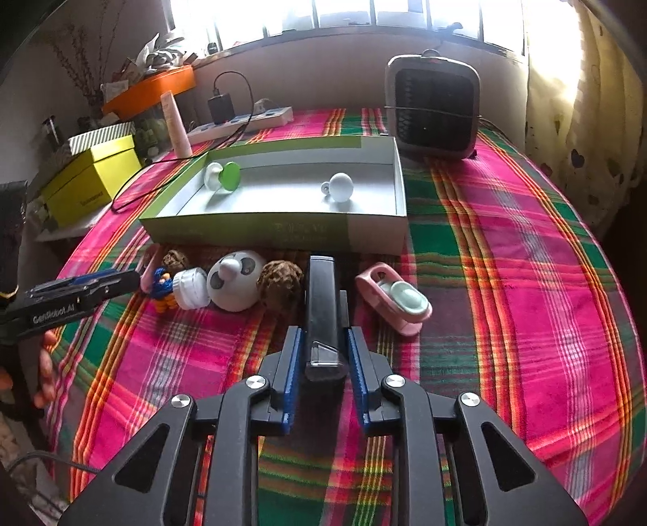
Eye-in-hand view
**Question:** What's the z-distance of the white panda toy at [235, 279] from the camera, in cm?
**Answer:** 15.2 centimeters

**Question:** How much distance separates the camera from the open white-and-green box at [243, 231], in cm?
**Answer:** 18.0 centimeters

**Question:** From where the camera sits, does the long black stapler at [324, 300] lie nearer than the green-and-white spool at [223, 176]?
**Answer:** Yep

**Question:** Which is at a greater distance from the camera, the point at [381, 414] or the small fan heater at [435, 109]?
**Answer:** The small fan heater at [435, 109]

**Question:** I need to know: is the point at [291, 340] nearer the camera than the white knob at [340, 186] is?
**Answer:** Yep

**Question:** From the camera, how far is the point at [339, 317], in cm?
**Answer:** 11.9 centimeters

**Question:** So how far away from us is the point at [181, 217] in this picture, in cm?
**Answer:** 18.2 centimeters

